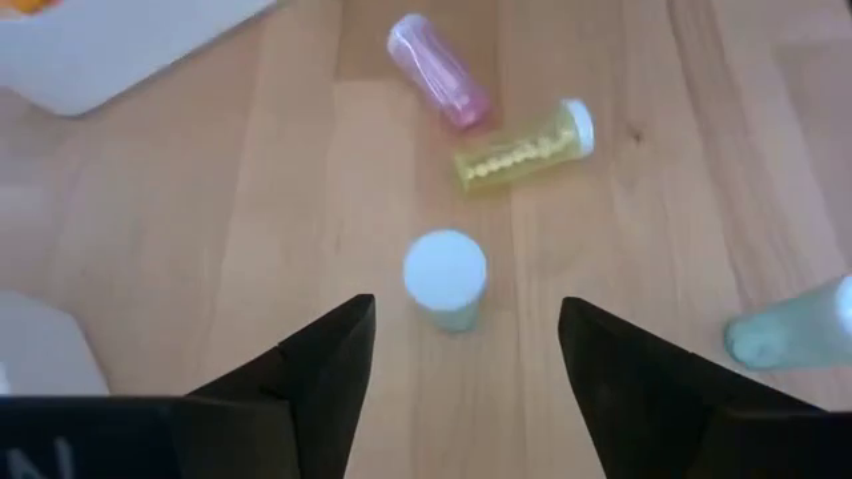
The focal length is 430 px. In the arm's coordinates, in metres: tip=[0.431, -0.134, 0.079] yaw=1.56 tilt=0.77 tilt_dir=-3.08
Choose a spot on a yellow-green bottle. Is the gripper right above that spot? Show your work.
Yellow-green bottle: pixel (523, 151)
Spot straight below the gripper: (468, 366)
Error right in the picture ≈ 0.028 m
Error up in the picture ≈ 0.093 m
Picture right, in the arm's axes = (cos(yaw), sin(yaw)) = (cos(1.56), sin(1.56)) = (0.011, 1.000)
Picture up, in the arm's axes = (-sin(yaw), cos(yaw)) = (-1.000, 0.011)
Move = error right * picture right + error up * picture up = 0.028 * (0.011, 1.000) + 0.093 * (-1.000, 0.011) = (-0.093, 0.029) m
New position = tip + move = (0.431, -0.134) + (-0.093, 0.029) = (0.338, -0.105) m
Distance to move = sqrt((-0.093)^2 + 0.029^2) = 0.097 m
Lined up (within 0.02 m)? 0.097 >= 0.02, so no
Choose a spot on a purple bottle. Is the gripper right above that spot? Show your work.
Purple bottle: pixel (435, 71)
Spot straight below the gripper: (468, 366)
Error right in the picture ≈ -0.012 m
Error up in the picture ≈ 0.142 m
Picture right, in the arm's axes = (cos(yaw), sin(yaw)) = (cos(1.56), sin(1.56)) = (0.011, 1.000)
Picture up, in the arm's axes = (-sin(yaw), cos(yaw)) = (-1.000, 0.011)
Move = error right * picture right + error up * picture up = -0.012 * (0.011, 1.000) + 0.142 * (-1.000, 0.011) = (-0.142, -0.010) m
New position = tip + move = (0.431, -0.134) + (-0.142, -0.010) = (0.289, -0.144) m
Distance to move = sqrt((-0.142)^2 + (-0.010)^2) = 0.142 m
Lined up (within 0.02 m)? 0.142 >= 0.02, so no
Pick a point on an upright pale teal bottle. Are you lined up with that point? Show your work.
Upright pale teal bottle: pixel (446, 278)
Spot straight below the gripper: (468, 366)
Error right in the picture ≈ -0.007 m
Error up in the picture ≈ 0.018 m
Picture right, in the arm's axes = (cos(yaw), sin(yaw)) = (cos(1.56), sin(1.56)) = (0.011, 1.000)
Picture up, in the arm's axes = (-sin(yaw), cos(yaw)) = (-1.000, 0.011)
Move = error right * picture right + error up * picture up = -0.007 * (0.011, 1.000) + 0.018 * (-1.000, 0.011) = (-0.018, -0.007) m
New position = tip + move = (0.431, -0.134) + (-0.018, -0.007) = (0.413, -0.141) m
Distance to move = sqrt((-0.018)^2 + (-0.007)^2) = 0.019 m
Lined up (within 0.02 m)? 0.019 < 0.02, so yes
